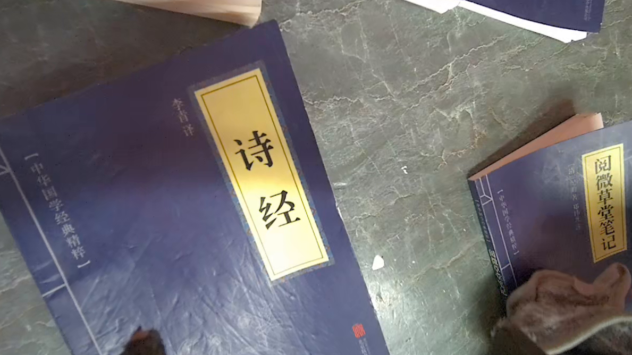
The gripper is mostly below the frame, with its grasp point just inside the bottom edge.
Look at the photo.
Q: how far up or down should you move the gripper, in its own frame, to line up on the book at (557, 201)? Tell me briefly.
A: It's 7.7 centimetres down in the gripper's frame.
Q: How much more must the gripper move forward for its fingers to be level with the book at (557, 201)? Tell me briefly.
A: Something like 16.8 centimetres.
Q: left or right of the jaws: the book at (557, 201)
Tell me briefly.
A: Right!
